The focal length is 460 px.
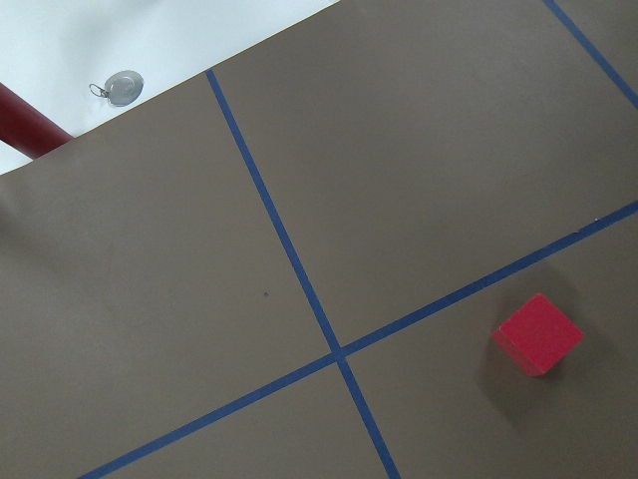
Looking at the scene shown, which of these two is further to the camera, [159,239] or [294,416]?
[159,239]

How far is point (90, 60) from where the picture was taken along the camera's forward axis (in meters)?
0.647

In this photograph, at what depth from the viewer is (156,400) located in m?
0.464

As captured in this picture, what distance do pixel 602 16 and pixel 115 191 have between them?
1.996 ft

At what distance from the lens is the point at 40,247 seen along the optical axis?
532mm

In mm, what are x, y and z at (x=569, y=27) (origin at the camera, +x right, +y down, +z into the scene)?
(294, -251, 540)

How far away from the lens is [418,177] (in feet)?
1.659

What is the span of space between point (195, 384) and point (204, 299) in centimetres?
8.6

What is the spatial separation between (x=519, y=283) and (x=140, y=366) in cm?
39.3

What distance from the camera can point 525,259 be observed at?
0.464 meters

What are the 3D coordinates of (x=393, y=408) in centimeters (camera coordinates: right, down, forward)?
(7.0, 15.7, 43.6)

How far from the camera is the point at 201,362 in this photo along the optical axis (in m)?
0.470

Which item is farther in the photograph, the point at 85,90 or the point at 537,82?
the point at 85,90

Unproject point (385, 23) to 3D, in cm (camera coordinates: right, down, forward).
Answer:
(8.2, -26.9, 57.2)

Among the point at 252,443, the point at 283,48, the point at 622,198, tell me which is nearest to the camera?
the point at 252,443

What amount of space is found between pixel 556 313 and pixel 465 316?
0.272 feet

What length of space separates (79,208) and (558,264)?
0.530 meters

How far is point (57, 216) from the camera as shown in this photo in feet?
1.778

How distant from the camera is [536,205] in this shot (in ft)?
1.577

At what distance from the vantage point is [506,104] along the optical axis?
0.520 meters

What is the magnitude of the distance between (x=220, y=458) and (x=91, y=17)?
0.624 meters

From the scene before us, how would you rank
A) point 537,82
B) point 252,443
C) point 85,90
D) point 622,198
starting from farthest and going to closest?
1. point 85,90
2. point 537,82
3. point 622,198
4. point 252,443

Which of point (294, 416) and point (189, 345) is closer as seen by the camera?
point (294, 416)
